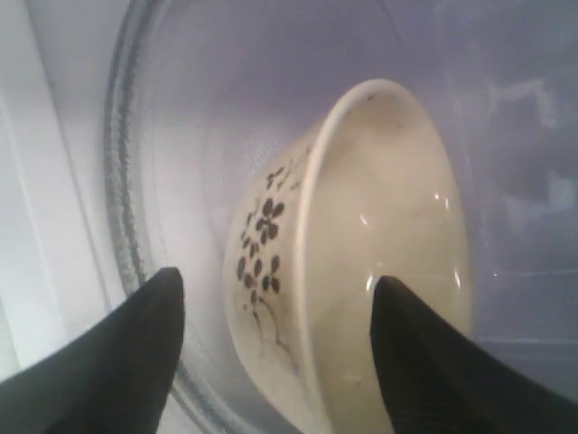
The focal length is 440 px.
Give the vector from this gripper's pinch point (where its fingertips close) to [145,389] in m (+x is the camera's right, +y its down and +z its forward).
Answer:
(-0.029, 0.003, -0.034)

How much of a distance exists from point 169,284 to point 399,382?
6.2cm

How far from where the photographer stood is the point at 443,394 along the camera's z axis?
89mm

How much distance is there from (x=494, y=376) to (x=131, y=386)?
0.063 meters

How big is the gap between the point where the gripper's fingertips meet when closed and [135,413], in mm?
49

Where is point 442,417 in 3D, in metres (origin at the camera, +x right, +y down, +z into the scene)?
(0.031, 0.044, 0.089)

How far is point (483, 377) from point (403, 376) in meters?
0.035

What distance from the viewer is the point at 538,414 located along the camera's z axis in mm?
66

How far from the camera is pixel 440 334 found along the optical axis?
0.094 m

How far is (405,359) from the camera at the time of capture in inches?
4.30

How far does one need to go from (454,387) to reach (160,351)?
0.059 m

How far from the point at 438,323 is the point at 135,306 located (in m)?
0.065

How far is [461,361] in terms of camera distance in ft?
0.276

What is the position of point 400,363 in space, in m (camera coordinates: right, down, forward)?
(0.028, 0.041, 0.112)

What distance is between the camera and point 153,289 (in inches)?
4.07

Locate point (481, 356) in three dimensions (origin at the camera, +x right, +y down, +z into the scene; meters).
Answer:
(0.037, 0.030, 0.085)

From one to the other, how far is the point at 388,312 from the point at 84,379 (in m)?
0.077

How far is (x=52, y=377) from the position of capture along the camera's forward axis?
0.225ft

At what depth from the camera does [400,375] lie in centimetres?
11.1

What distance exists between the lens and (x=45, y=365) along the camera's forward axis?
71mm
